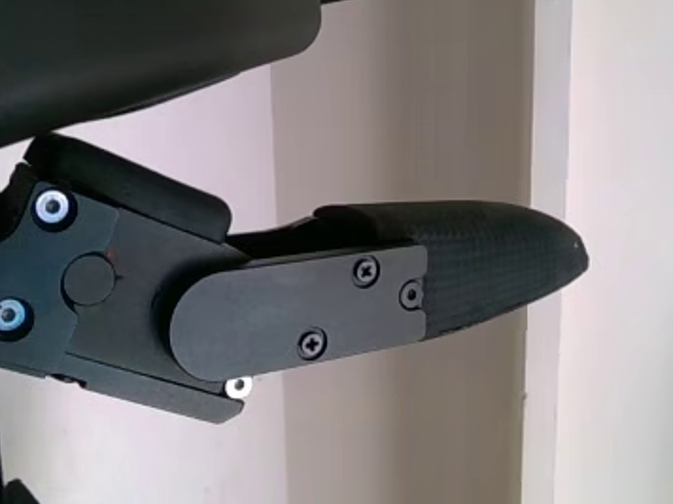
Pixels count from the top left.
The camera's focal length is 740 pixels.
The real-world distance between the spot at [617, 252] and the spot at [554, 48] is approximately 0.14 metres.
Of the spot at [554, 48] and the spot at [562, 497], the more remote from the camera is the spot at [562, 497].
The straight-line distance between the spot at [498, 161] and the spot at [658, 263] is 0.12 metres.
The 3D distance between the spot at [647, 352] and the spot at [562, 497] comes to 0.13 metres.
From where the picture was taken, the spot at [617, 252] is about 0.50 metres away.
The distance from the camera to the spot at [647, 352] is 0.52 metres.
